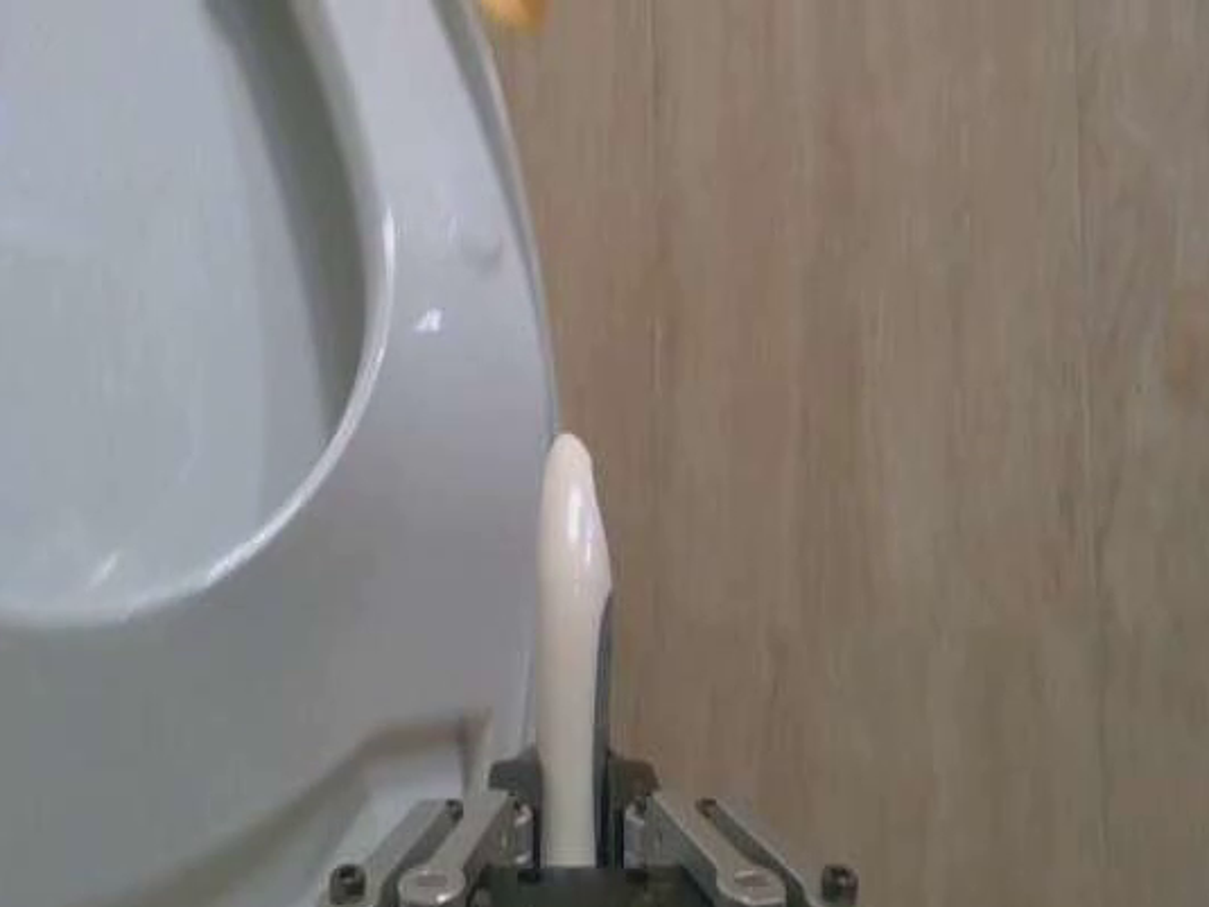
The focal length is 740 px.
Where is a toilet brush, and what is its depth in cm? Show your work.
Location: (577, 634)
Opposite edges: (536, 649), (601, 650)
Span in the image = sqrt((601 - 536)^2 + (650 - 649)^2) = 65 px
Real span: about 1.6 cm
Distance = focal length * real span / span in the image = 740 * 1.6 / 65 = 18.2 cm
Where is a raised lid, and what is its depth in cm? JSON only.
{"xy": [39, 342], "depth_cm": 26.2}
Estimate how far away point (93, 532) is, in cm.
26.3
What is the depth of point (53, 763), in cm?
19.7
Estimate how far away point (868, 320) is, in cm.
53.7
